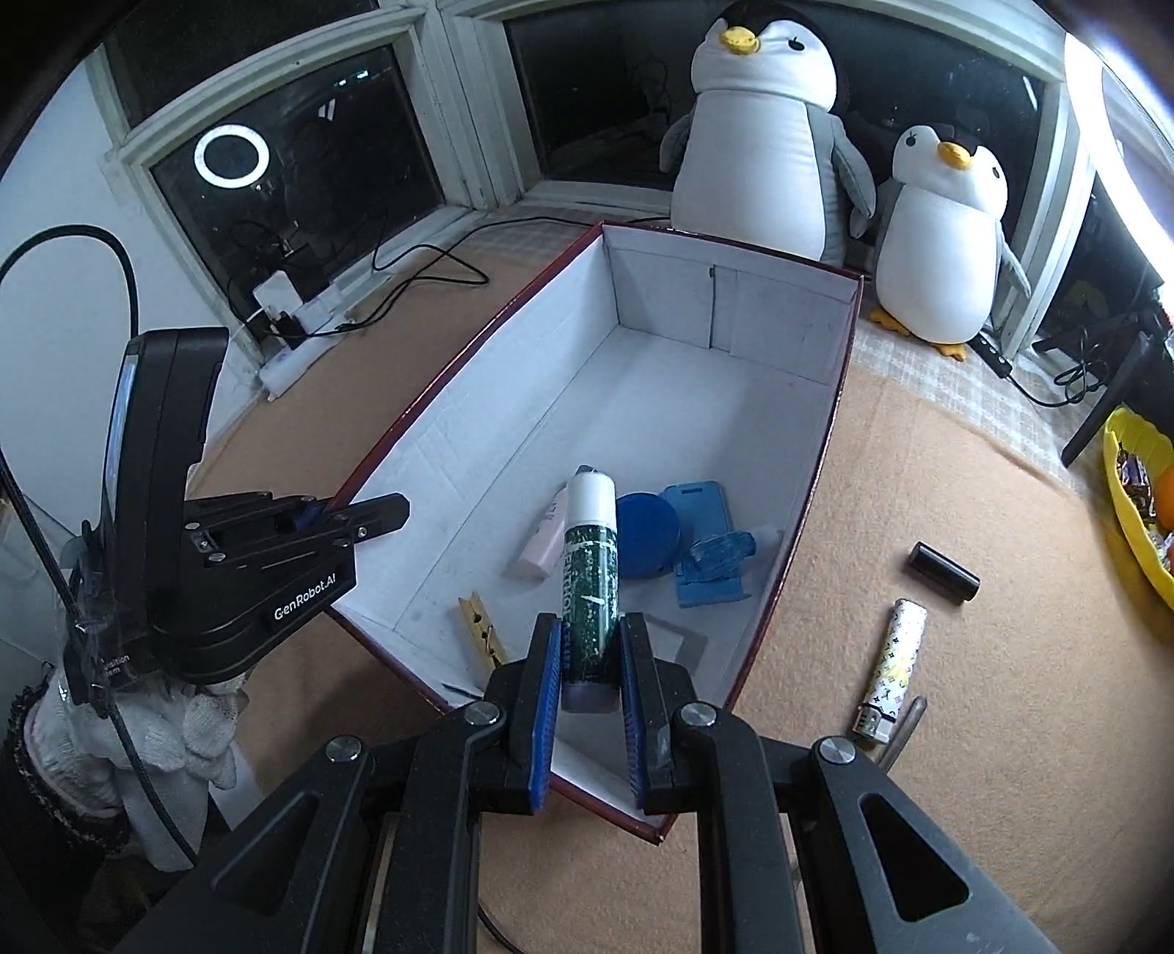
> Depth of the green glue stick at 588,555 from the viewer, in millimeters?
About 127 mm.
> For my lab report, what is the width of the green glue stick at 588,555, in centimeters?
About 1.5 cm.
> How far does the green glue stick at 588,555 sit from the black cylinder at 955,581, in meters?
About 0.236 m.
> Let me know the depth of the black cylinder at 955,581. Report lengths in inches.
About 8.1 in.
